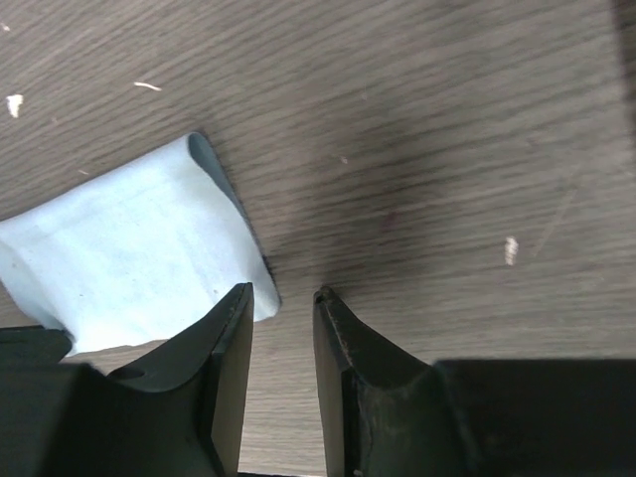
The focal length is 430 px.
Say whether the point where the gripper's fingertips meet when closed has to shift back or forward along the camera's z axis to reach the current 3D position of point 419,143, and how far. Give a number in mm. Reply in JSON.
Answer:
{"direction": "back", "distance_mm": 28}

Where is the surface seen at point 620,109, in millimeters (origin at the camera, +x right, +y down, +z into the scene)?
(70, -30, 104)

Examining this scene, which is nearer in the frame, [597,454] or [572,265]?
[597,454]

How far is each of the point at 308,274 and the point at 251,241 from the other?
0.89 inches

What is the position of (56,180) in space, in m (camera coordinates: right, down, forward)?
(-0.107, -0.024, 0.168)

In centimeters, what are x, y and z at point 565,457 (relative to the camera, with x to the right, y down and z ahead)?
(1.7, 1.5, 3.1)

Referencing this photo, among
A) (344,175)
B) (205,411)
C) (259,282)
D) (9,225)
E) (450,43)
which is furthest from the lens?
(9,225)

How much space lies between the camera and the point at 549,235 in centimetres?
12.0

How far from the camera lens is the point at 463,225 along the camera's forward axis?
4.95 inches

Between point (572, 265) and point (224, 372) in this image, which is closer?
point (224, 372)

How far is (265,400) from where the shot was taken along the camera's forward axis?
0.181m

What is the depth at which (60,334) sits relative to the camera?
0.656 feet

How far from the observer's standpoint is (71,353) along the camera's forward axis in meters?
0.209

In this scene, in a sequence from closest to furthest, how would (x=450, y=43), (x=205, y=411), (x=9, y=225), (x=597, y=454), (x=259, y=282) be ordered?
(x=597, y=454)
(x=205, y=411)
(x=450, y=43)
(x=259, y=282)
(x=9, y=225)

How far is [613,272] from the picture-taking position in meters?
0.119

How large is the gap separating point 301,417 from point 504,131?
13.3 cm

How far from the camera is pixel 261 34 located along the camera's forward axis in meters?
0.122

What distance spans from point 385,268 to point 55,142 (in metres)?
0.134

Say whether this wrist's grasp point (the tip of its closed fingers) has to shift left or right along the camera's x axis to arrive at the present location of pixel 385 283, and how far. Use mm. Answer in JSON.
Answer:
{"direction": "right", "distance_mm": 35}

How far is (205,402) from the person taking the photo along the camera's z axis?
68mm

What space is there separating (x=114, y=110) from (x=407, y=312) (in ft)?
0.401

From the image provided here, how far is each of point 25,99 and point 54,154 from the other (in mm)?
22

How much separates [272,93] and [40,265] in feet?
0.457

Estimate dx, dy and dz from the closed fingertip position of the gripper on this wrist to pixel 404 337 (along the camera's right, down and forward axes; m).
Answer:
(0.042, 0.013, -0.002)

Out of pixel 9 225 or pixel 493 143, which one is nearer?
pixel 493 143

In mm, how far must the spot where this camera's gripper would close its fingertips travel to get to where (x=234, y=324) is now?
45

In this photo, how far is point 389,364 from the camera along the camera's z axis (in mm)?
81
